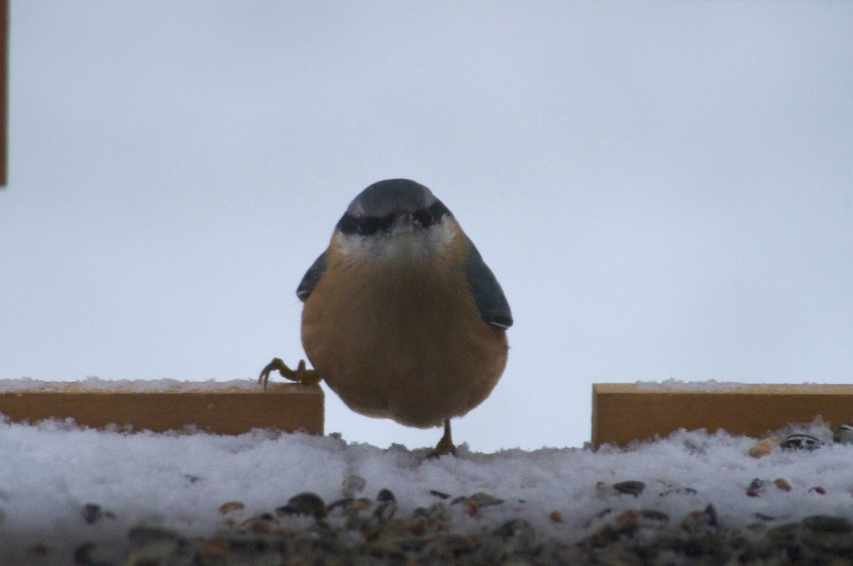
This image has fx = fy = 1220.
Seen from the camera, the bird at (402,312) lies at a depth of 0.365 m.
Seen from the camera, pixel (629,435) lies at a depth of 0.377 m.
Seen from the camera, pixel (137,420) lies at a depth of 0.366 m.
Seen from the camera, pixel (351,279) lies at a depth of 0.372 m.
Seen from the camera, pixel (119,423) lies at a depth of 0.365 m.
